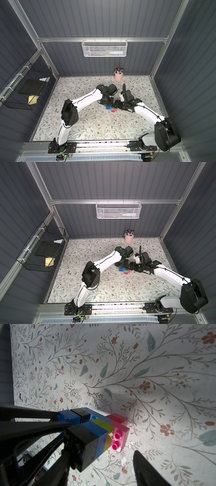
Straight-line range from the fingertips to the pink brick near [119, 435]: 0.035 meters.
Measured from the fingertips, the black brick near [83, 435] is 0.030 meters away.
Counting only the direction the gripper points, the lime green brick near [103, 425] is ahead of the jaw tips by 0.035 meters.
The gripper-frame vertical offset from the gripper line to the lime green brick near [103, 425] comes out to 0.009 meters up.
